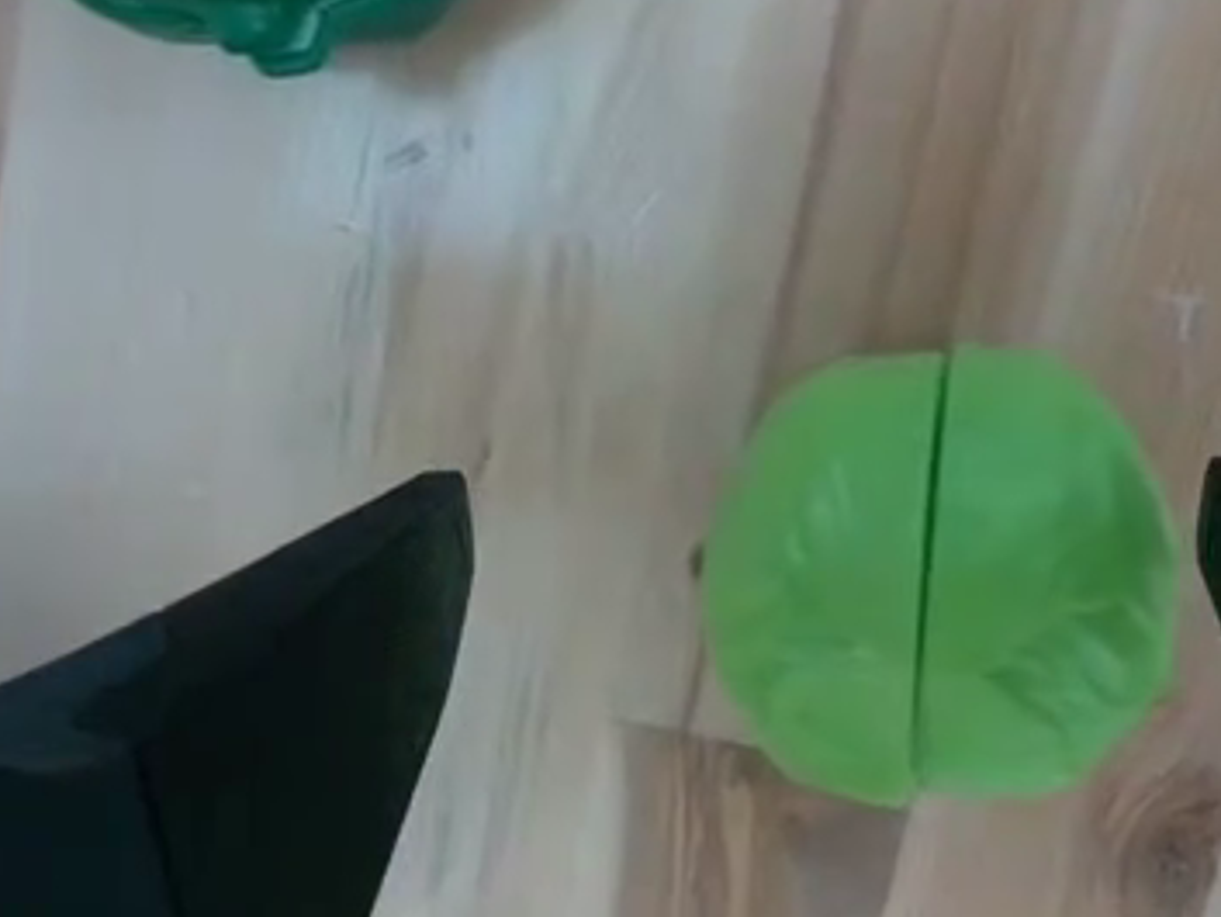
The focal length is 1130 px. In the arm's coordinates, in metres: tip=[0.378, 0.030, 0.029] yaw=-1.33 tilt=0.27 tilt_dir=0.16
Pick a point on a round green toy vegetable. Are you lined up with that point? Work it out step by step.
Round green toy vegetable: at (942, 548)
Spot straight below the gripper: (830, 515)
Error right in the picture ≈ 0.011 m
Error up in the picture ≈ -0.003 m
Picture right, in the arm's axes = (cos(yaw), sin(yaw)) = (cos(-1.33), sin(-1.33)) = (0.238, -0.971)
Picture up, in the arm's axes = (-sin(yaw), cos(yaw)) = (0.971, 0.238)
Move = error right × picture right + error up × picture up = 0.011 × (0.238, -0.971) + (-0.003) × (0.971, 0.238) = (0.000, -0.011) m
New position = tip + move = (0.378, 0.030) + (0.000, -0.011) = (0.378, 0.019) m
Distance to move = √(0.000² + (-0.011)²) = 0.011 m
Lined up (within 0.02 m)? 0.011 < 0.02, so yes
